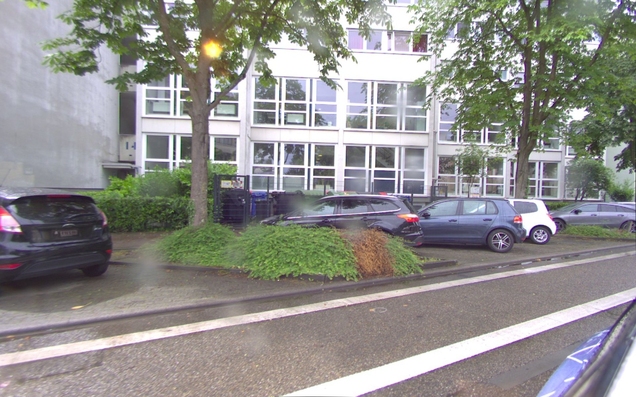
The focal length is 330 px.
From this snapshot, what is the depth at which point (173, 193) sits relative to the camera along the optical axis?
38.4ft

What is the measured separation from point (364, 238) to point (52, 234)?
16.5ft

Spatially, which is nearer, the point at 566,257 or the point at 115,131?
the point at 566,257

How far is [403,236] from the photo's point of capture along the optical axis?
763cm

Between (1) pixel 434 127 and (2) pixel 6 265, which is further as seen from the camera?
(1) pixel 434 127

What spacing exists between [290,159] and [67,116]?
44.5 ft

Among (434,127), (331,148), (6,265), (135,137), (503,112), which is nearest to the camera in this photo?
(6,265)

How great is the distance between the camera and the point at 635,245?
10.8m

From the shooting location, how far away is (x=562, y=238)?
12191 mm

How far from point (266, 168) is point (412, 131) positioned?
8.98 m

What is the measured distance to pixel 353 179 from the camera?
1964 centimetres

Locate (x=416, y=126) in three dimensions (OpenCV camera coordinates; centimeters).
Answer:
(631, -401, 2019)

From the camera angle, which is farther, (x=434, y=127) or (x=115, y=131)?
(x=434, y=127)

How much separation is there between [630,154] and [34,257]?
29.9 metres

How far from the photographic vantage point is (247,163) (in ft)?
60.7

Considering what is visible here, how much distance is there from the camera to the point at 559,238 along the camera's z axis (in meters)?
12.2

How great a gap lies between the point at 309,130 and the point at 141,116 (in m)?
9.04

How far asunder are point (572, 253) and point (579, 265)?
209 cm

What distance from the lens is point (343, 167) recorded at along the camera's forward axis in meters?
19.7

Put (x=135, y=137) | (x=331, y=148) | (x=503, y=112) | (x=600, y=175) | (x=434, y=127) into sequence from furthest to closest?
(x=600, y=175) → (x=434, y=127) → (x=331, y=148) → (x=135, y=137) → (x=503, y=112)

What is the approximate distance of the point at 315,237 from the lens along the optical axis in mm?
6372

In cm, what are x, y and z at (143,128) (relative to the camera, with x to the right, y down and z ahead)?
(-898, -338, 1736)

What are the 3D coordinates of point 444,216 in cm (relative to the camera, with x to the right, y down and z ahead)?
(376, 61, 943)
